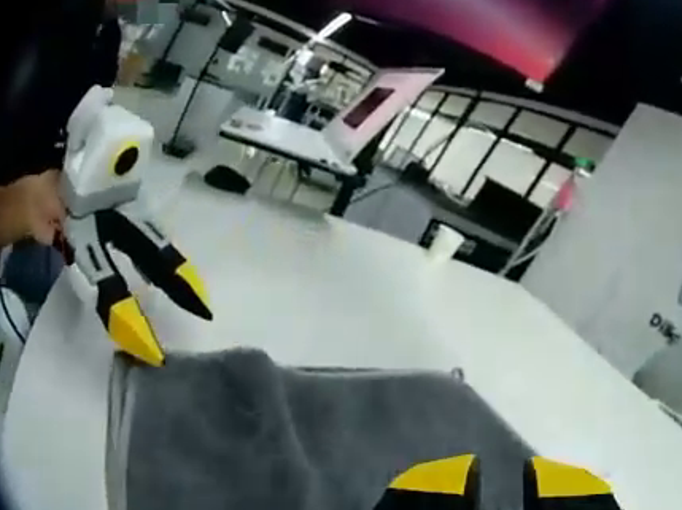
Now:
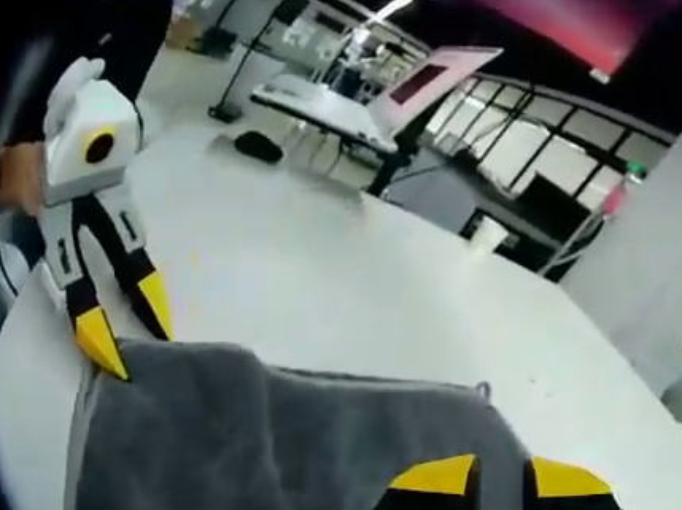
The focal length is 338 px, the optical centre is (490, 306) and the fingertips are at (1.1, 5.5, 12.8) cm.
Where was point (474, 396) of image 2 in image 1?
[451, 379]
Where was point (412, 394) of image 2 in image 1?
[401, 379]
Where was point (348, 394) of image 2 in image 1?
[349, 382]
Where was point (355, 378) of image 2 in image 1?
[350, 370]
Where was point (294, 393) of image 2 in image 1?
[305, 383]
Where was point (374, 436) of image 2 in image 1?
[374, 415]
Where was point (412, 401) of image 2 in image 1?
[400, 386]
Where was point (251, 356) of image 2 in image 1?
[265, 356]
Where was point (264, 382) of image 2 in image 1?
[279, 375]
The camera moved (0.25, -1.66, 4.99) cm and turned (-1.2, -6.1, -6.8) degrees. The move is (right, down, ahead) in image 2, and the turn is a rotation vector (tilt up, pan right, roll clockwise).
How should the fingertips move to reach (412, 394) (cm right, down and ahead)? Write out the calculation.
In image 1: (401, 379)
Lens distortion: small
Corrected for the turn = (401, 379) rotated by (1.2, 6.1, 6.8) degrees = (431, 361)
Shift in y = 361 - 394 = -33 px
Pixels from centre = 361 - 306 = 55 px
Depth = (focal length * move down - pixels from centre * move ahead) / shift = (338 * (-1.66) - 55 * 4.99) / (-33) = (-561.08 - 274.45) / (-33) = -835.53 / (-33) = 25.3 cm
Right of the camera ≈ -6.1 cm
Down from the camera ≈ 6.9 cm
From the fingertips = (right, down, depth) - fingertips = (-6.1, 6.9, 25.3) - (1.1, 5.5, 12.8) = (-7.2, 1.4, 12.5) cm
Between the fingers? no
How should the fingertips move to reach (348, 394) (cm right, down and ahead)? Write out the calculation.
In image 1: (349, 382)
Lens distortion: large, but it has little effect on this depth
Corrected for the turn = (349, 382) rotated by (1.2, 6.1, 6.8) degrees = (383, 357)
Shift in y = 357 - 394 = -37 px
Pixels from centre = 357 - 306 = 51 px
Depth = (focal length * move down - pixels from centre * move ahead) / shift = (338 * (-1.66) - 51 * 4.99) / (-37) = (-561.08 - 254.49) / (-37) = -815.57 / (-37) = 22.0 cm
Right of the camera ≈ -10.1 cm
Down from the camera ≈ 6.3 cm
From the fingertips = (right, down, depth) - fingertips = (-10.1, 6.3, 22.0) - (1.1, 5.5, 12.8) = (-11.2, 0.8, 9.2) cm
Between the fingers? no
